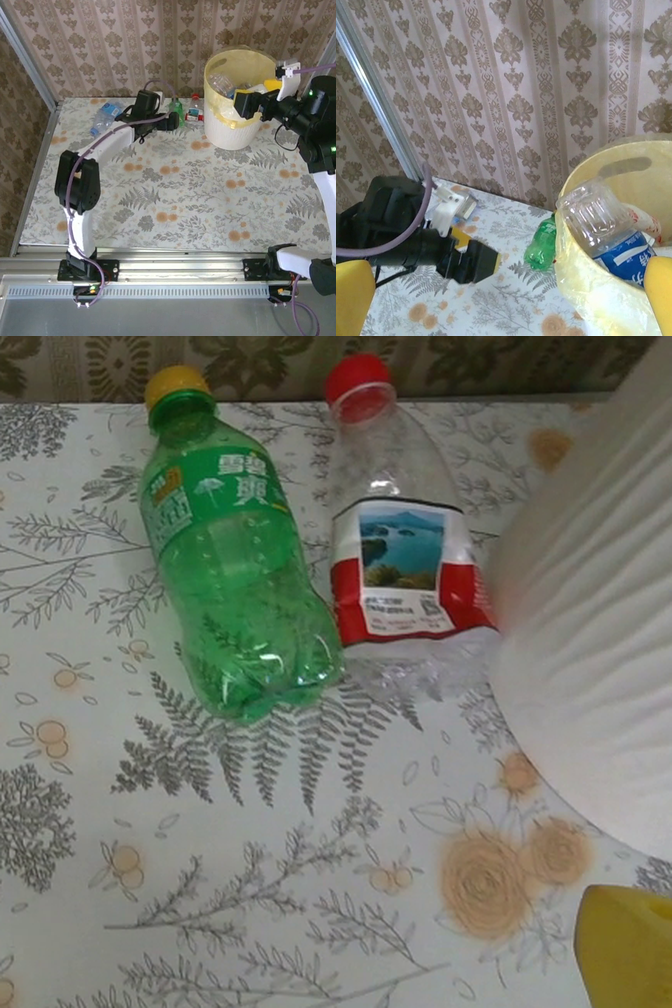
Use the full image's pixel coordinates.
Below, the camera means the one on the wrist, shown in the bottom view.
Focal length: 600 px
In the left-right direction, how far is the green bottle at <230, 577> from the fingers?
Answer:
Left: 0.016 meters.
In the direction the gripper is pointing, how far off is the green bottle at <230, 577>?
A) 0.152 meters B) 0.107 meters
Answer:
A
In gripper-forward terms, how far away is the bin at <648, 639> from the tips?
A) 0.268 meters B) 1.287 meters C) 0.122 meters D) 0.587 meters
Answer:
C
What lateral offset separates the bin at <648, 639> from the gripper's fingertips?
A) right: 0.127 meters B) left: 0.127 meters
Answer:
A
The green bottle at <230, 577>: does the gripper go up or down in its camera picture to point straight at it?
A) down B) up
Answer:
B
